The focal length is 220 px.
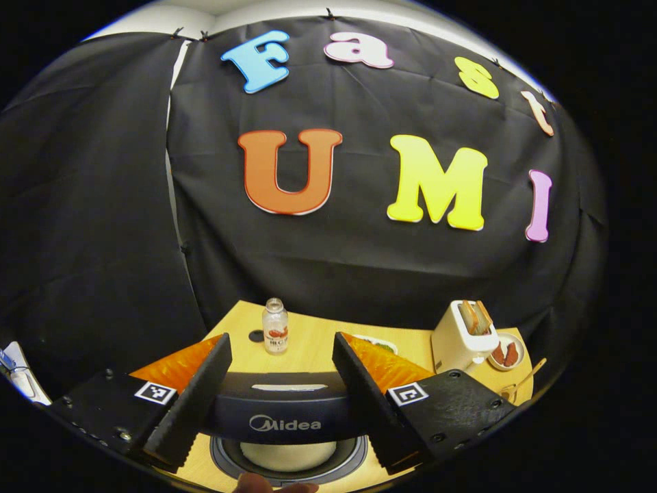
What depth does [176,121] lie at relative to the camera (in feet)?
1.552

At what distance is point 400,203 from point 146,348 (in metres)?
1.016

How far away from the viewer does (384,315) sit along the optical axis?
691 millimetres

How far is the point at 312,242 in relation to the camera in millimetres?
647

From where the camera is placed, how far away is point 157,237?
54.1 cm

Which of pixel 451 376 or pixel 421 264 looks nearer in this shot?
pixel 451 376

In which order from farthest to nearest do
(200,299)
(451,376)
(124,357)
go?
(200,299) > (124,357) > (451,376)

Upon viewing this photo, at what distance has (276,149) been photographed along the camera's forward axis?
1.846 ft

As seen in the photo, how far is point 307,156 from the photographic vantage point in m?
0.569

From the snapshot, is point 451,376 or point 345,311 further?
point 345,311

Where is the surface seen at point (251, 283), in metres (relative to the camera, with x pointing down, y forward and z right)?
(0.143, 0.702, -0.260)

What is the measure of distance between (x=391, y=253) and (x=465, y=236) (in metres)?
0.262

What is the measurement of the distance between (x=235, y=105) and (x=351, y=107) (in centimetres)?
35.8

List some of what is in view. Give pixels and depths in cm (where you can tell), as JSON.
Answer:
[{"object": "small bottle", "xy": [275, 327], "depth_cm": 41.5}, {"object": "pale inner pot", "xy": [288, 455]}]

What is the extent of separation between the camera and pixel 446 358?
40.1cm

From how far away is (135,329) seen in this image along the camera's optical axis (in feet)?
1.512

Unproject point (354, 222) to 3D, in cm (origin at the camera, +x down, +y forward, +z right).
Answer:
(-7.7, 62.4, 7.7)

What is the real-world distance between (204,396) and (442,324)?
59.8cm
